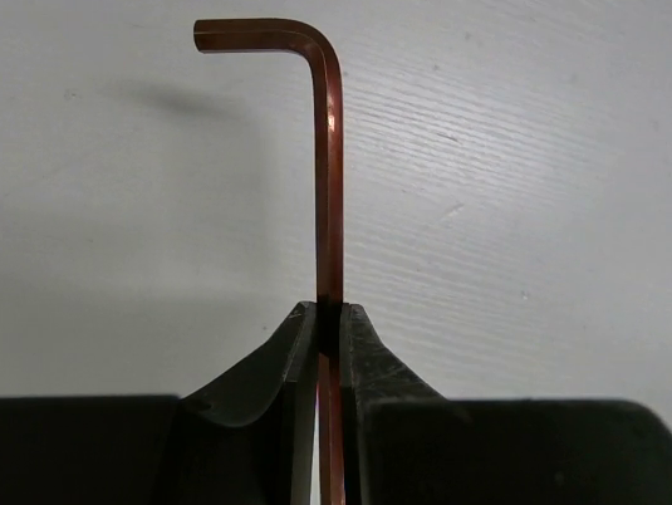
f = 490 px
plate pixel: Not visible
